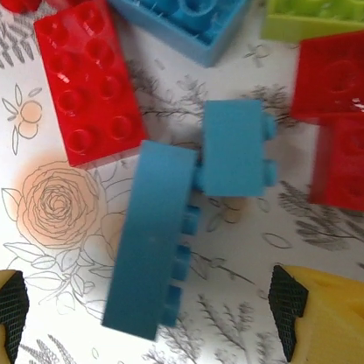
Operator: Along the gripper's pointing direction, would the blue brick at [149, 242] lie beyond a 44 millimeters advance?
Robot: no
